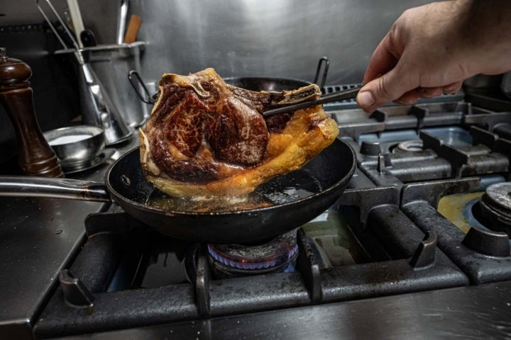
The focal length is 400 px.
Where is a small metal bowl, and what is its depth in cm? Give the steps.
Location: (76, 144)
Endpoints: (50, 144), (104, 142)
Apparent span = √((104 − 50)² + (144 − 142)²) = 54 px
Actual span ≈ 8.9 cm
Distance from the camera = focal length × actual span / apparent span = 400 × 8.9 / 54 = 65.9 cm
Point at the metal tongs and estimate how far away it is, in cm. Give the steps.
Location: (317, 102)
Endpoints: (262, 115), (361, 87)
Apparent span = √((361 − 262)² + (115 − 87)²) = 103 px
Actual span ≈ 10.9 cm
Distance from the camera = focal length × actual span / apparent span = 400 × 10.9 / 103 = 42.3 cm
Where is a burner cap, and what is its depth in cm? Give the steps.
Location: (255, 255)
Endpoints: (211, 261), (297, 249)
Apparent span = √((297 − 211)² + (261 − 249)²) = 87 px
Actual span ≈ 10.3 cm
Distance from the camera = focal length × actual span / apparent span = 400 × 10.3 / 87 = 47.4 cm
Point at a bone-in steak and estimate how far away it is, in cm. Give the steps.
Location: (227, 135)
Endpoints: (140, 142), (336, 128)
Apparent span = √((336 − 140)² + (142 − 128)²) = 196 px
Actual span ≈ 23.6 cm
Distance from the camera = focal length × actual span / apparent span = 400 × 23.6 / 196 = 48.2 cm
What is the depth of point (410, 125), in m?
0.81
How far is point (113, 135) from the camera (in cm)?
76.0
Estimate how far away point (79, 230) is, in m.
0.50
